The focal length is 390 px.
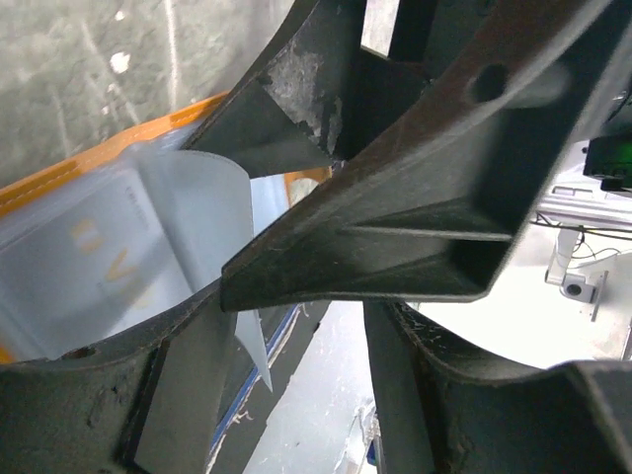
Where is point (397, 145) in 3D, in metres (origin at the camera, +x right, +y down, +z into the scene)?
(0.019, -0.022, 0.090)

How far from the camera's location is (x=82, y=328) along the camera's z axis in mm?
128

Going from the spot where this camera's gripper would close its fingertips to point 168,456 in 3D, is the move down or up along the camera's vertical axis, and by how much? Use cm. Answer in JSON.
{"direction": "down", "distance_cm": 2.8}

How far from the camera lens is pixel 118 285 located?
13.8 centimetres

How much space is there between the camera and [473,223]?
10.7cm

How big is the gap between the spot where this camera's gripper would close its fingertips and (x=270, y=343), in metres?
0.137

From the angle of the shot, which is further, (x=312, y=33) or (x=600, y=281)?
(x=600, y=281)

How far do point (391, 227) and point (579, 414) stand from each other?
6.9cm

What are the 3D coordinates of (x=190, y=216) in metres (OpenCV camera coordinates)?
(-0.053, -0.010, 0.162)

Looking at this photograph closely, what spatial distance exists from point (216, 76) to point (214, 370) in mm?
135

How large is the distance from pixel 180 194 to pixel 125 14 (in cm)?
6.7

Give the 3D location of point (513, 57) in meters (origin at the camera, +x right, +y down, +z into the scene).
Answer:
(0.041, -0.037, 0.079)

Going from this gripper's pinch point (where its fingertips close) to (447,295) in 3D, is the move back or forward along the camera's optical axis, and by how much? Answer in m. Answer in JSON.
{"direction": "back", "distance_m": 0.034}

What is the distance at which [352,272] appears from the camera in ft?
0.363

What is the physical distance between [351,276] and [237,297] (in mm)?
33

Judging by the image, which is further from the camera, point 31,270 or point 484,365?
point 31,270

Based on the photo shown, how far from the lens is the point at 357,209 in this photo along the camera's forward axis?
0.096 m

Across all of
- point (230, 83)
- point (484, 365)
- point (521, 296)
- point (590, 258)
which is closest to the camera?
point (484, 365)

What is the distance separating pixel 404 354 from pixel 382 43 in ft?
1.156

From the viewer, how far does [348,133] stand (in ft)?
0.562

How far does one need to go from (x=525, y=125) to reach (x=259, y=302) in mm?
81

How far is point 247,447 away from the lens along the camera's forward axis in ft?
0.858

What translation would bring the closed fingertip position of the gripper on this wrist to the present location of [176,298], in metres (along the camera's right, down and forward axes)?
(-0.061, 0.007, 0.017)

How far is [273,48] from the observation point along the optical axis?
0.140 metres

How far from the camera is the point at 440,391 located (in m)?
0.061

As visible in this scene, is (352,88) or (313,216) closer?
(313,216)

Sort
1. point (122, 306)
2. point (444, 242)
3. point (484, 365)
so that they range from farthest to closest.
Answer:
point (122, 306)
point (444, 242)
point (484, 365)
